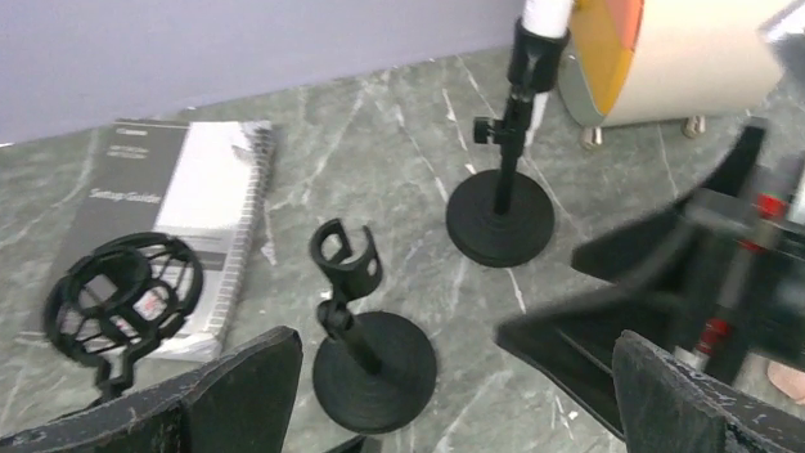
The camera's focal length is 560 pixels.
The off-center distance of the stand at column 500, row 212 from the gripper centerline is 2.6 cm to the right.
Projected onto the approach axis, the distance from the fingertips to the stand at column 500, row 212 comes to 32.4 cm.
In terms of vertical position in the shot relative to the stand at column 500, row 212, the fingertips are further down.
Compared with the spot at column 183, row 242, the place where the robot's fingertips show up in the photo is lower.
